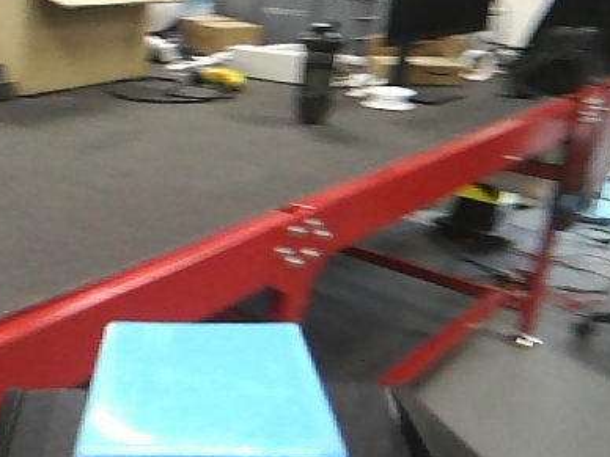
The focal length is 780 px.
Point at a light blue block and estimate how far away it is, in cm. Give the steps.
Position in the image: (186, 396)
Edges: (76, 454), (343, 444)
Size in the image = sqrt((343 - 76)**2 + (454 - 444)**2) = 267 px
True size ~ 3.2 cm
Distance = focal length * true size / size in the image = 780 * 3.2 / 267 = 9.3 cm
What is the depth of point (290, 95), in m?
1.866
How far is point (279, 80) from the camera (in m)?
2.036
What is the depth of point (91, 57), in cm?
186.6
